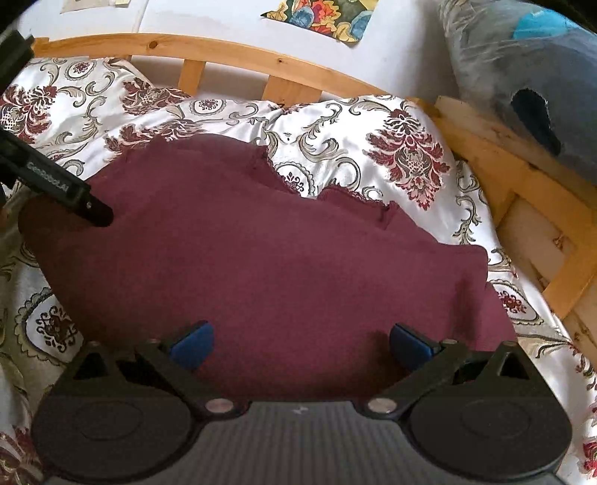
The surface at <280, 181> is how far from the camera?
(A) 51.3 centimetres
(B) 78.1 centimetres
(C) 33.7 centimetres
C
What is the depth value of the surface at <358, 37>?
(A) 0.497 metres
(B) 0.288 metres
A
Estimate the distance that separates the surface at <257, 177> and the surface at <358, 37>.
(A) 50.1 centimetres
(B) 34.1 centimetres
A
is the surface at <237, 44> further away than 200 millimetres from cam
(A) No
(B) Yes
B
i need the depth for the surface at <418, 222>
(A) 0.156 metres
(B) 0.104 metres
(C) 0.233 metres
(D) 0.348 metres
D
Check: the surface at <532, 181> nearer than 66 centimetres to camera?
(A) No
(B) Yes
B
